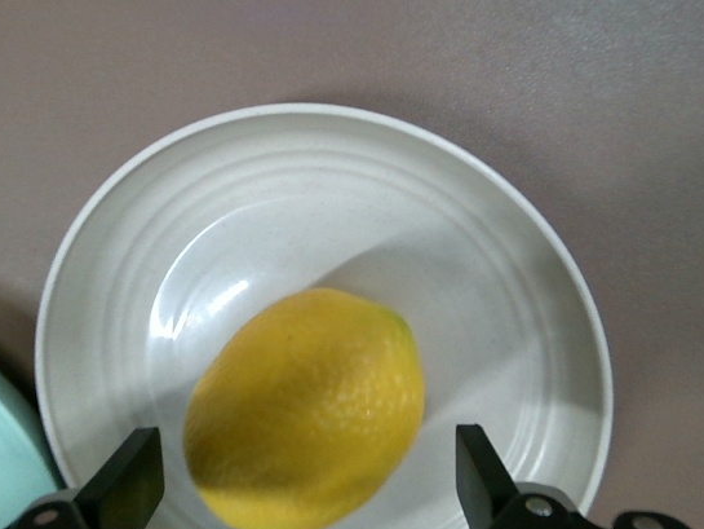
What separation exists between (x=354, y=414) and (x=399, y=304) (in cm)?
5.6

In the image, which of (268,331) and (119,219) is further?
(119,219)

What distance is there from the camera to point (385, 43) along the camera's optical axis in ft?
0.543

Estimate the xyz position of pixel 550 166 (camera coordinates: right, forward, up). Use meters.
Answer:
(0.066, 0.166, 0.033)

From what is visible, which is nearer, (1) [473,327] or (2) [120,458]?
(2) [120,458]

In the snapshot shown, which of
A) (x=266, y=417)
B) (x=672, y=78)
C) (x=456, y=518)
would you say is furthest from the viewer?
(x=456, y=518)

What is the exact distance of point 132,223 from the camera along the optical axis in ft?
0.572

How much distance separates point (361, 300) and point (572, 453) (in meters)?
0.087

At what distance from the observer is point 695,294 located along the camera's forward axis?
0.167 m

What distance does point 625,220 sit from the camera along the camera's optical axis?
165 mm

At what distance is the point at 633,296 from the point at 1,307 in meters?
0.245

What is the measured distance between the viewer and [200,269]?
18.3cm

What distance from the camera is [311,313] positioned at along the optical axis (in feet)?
0.451

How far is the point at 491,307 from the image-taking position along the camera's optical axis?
0.552 feet

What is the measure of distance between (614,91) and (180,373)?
182mm

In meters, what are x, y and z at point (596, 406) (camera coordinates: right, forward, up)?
(0.076, 0.158, -0.044)

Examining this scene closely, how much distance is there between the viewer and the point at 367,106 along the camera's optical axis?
17.0 cm

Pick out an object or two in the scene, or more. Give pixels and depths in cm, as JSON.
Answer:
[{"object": "lemon", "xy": [302, 410], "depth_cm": 12.6}, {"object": "plate", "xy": [313, 158], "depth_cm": 16.3}]
